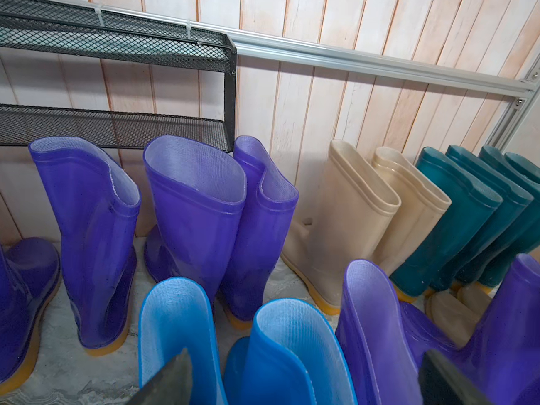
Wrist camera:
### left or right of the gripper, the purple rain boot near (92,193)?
left

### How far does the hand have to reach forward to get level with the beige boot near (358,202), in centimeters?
approximately 28.1 centimeters

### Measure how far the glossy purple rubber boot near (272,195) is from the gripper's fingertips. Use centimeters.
approximately 23.0 centimeters

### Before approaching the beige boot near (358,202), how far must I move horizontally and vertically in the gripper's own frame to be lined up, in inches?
right 2.9 inches, down 3.3 inches

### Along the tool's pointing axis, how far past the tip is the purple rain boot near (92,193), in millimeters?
approximately 241 millimeters

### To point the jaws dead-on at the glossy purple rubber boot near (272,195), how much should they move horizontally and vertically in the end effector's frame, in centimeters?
left 3.7 centimeters, down 4.6 centimeters

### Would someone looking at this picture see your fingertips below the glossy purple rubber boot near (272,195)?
yes

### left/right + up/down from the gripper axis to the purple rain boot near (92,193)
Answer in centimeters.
left 25.4 centimeters, down 5.2 centimeters

